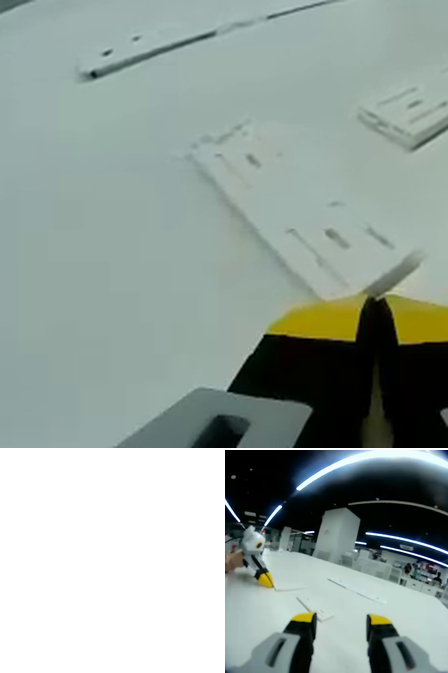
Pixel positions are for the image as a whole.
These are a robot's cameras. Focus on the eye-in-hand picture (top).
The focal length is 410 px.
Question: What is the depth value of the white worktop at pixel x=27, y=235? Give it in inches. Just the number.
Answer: 8.0

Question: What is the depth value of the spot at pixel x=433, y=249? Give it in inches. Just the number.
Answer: 5.5

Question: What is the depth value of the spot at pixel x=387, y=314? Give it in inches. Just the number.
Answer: 4.0

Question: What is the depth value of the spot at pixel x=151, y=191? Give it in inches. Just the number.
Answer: 8.0

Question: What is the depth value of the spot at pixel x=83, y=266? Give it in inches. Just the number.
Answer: 7.0

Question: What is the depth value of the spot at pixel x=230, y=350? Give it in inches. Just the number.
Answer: 5.3

